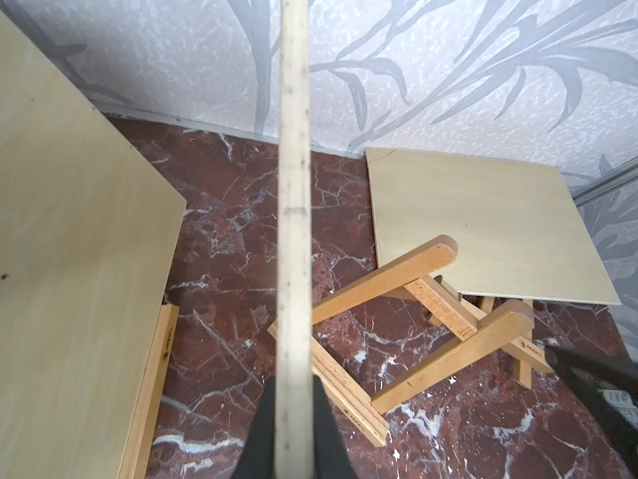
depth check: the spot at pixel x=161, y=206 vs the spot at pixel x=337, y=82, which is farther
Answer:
the spot at pixel x=337, y=82
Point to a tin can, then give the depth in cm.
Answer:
not in the image
